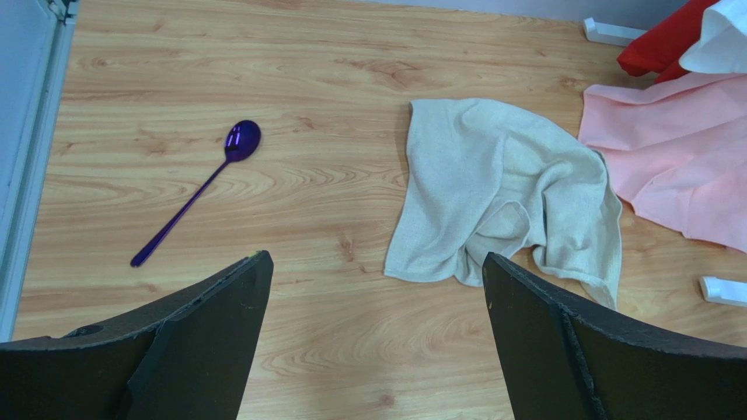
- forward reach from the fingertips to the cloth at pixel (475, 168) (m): 0.292
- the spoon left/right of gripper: left
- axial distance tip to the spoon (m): 0.283
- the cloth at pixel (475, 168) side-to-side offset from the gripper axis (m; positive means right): 0.128
